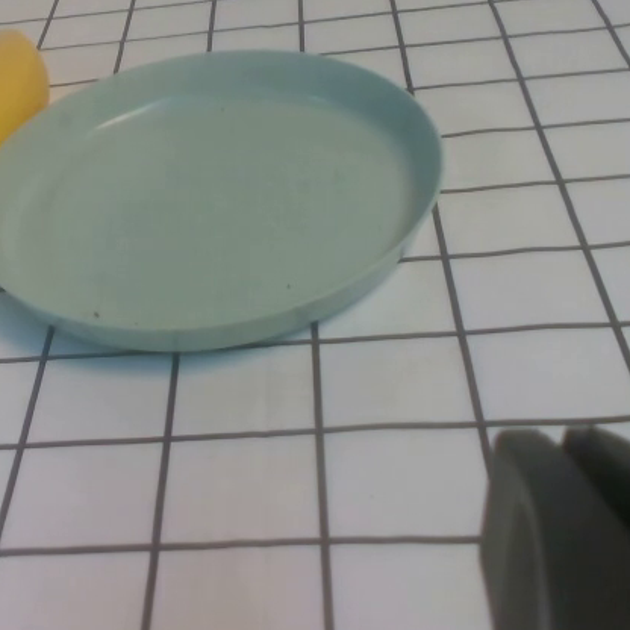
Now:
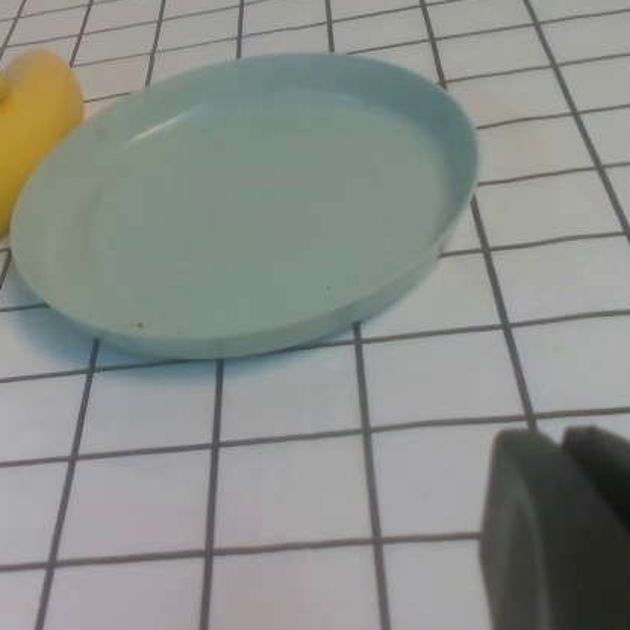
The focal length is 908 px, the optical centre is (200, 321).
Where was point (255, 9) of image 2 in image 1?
[227, 5]
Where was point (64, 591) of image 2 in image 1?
[5, 581]
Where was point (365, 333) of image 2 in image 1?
[323, 334]
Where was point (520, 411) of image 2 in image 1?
[472, 418]
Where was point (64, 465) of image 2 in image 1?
[11, 453]
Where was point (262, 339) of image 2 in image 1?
[220, 335]
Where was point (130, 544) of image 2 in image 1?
[76, 536]
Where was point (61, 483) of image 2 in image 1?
[7, 471]
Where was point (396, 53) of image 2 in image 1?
[365, 57]
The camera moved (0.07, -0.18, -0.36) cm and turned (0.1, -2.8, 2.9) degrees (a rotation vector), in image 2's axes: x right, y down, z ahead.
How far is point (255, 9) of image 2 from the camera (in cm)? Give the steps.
Same point in image 1: (227, 5)
Lens distortion: small
With the camera's turn undone = (227, 5) rotated by (-0.1, 2.8, -2.9) degrees = (255, 4)
Disparity in y = 4 - 9 = -5 px, too small to triangulate
Depth ≈ 51.2 cm
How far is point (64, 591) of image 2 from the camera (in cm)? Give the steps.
Same point in image 1: (5, 581)
Lens distortion: small
With the camera's turn undone = (5, 581) rotated by (-0.1, 2.8, -2.9) degrees = (64, 589)
Disparity in y = 589 - 591 = -2 px, too small to triangulate
Depth ≈ 26.6 cm
